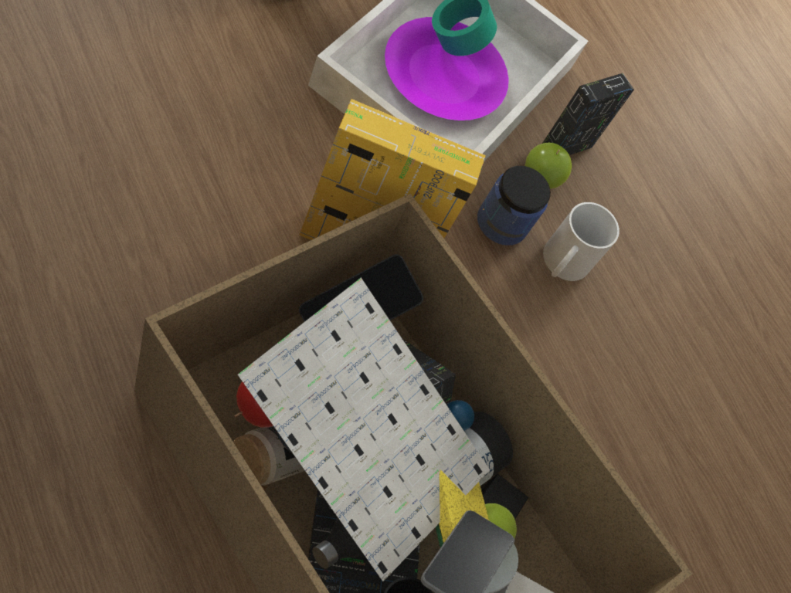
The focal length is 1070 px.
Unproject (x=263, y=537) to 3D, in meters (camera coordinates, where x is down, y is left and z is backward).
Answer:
(0.279, 0.154, -1.245)

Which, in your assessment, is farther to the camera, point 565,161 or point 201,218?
point 565,161

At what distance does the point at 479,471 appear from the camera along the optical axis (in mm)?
1357

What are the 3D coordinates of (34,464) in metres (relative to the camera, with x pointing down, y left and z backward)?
(0.213, 0.459, -1.362)

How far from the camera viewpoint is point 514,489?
1462 millimetres

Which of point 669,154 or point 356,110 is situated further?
point 669,154

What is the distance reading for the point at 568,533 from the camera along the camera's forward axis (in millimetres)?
1465

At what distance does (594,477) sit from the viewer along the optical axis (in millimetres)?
1357

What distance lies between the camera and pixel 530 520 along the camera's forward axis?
4.938 ft

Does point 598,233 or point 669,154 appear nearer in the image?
point 598,233

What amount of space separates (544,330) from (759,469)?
0.394 meters

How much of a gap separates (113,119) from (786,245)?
1.157 m

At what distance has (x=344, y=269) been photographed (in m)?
1.516

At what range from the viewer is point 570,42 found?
1.886 metres

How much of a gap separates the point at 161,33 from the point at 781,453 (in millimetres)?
1189

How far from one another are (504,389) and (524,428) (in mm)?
59

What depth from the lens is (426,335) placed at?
5.096 ft

